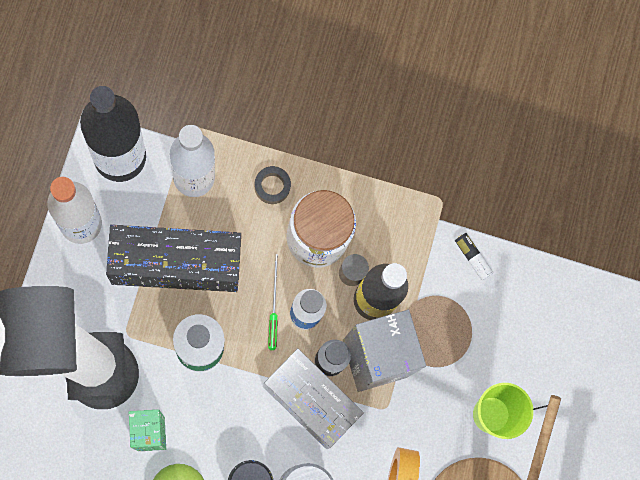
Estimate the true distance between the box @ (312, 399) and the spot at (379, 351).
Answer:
Best guess: 0.15 m.
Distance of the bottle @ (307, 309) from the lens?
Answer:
Maybe 1.80 m.
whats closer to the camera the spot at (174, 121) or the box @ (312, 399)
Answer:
The box @ (312, 399) is the nearer one.
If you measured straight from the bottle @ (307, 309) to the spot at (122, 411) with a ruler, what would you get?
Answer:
0.31 m
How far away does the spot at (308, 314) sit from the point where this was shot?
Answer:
I'd say 1.82 m.
